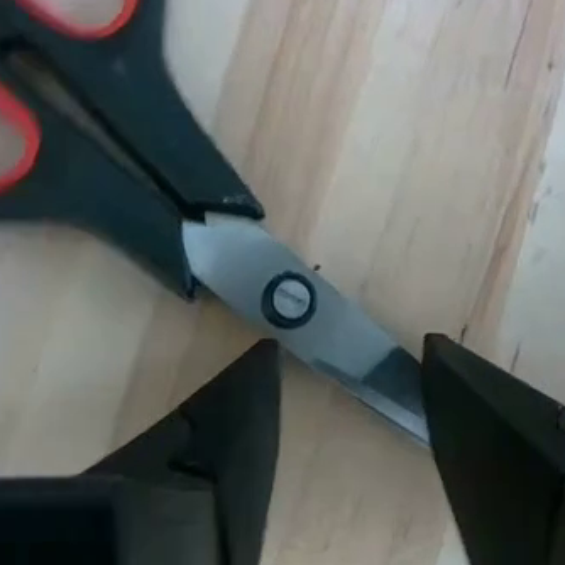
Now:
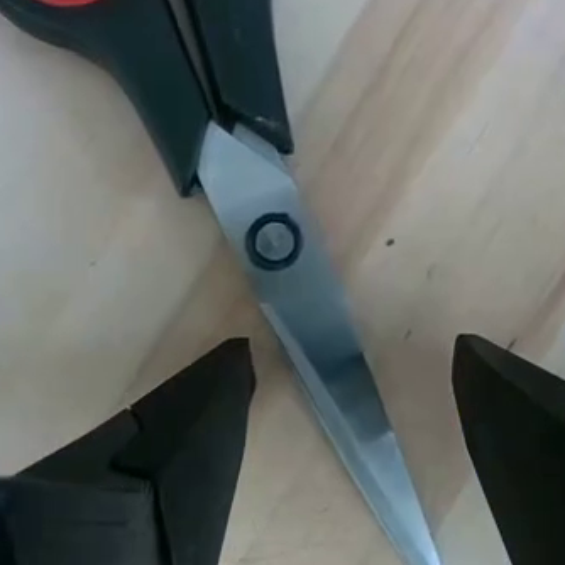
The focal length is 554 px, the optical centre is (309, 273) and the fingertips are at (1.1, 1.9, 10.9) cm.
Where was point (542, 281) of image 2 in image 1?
[475, 263]
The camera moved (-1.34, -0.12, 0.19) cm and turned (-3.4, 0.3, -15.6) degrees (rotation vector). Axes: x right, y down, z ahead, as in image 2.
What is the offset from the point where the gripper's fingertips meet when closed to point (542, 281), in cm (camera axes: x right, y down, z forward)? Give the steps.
Match in image 1: (475, 263)
Lens distortion: small
With the camera's turn undone = (475, 263) rotated by (3.4, -0.3, 15.6) degrees = (473, 275)
Shift in x = 473 - 542 = -69 px
Pixels from centre = 473 - 309 = 164 px
Depth = (focal length * move right - pixels from centre * move ahead) / shift = (554 * (-1.34) - 164 * 0.19) / (-69) = (-742.36 - 31.16) / (-69) = -773.52 / (-69) = 11.2 cm
Right of the camera = (x - centre x) * depth / focal length = (542 - 309) * 11.2 / 554 = 4.7 cm
Down from the camera = (y - centre y) * depth / focal length = (281 - 273) * 11.2 / 554 = 0.2 cm
Offset = (right, down, depth) - fingertips = (4.7, 0.2, 11.2) - (1.1, 1.9, 10.9) = (3.6, -1.7, 0.3) cm
Would the fingertips close on that exact spot? maybe
